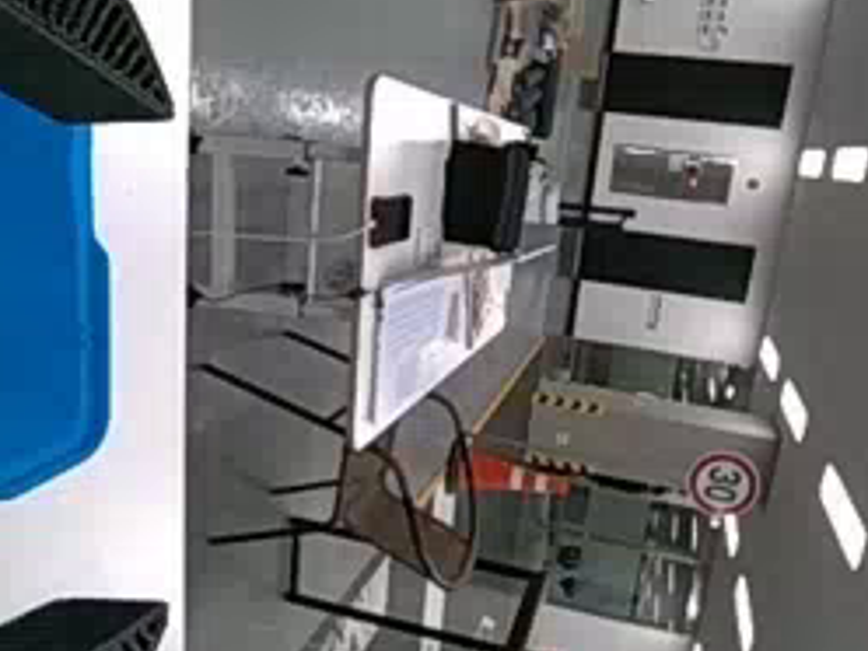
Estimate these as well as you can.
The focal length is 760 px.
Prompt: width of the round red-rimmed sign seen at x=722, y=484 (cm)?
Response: I'd say 48.5 centimeters.

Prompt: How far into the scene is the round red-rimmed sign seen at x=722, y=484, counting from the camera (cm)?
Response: Roughly 493.0 centimeters from the viewpoint.

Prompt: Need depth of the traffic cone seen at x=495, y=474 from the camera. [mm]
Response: Close to 4905 millimeters.

